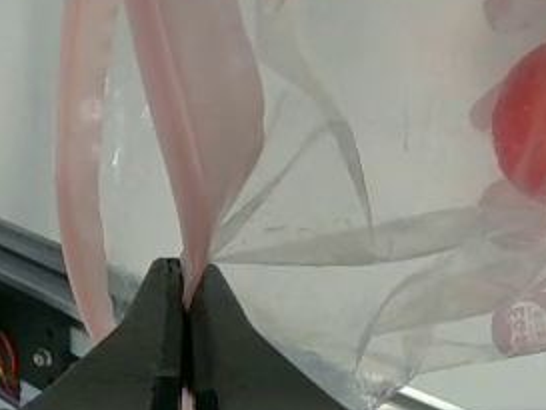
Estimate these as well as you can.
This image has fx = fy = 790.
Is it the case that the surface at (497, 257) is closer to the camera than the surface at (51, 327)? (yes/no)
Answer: Yes
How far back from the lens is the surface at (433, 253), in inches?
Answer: 14.6 inches
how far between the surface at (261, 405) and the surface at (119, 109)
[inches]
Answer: 16.0 inches
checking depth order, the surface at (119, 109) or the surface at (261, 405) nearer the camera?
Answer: The surface at (261, 405)
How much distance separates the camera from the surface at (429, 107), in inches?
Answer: 14.0 inches
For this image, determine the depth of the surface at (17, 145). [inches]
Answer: 21.0 inches
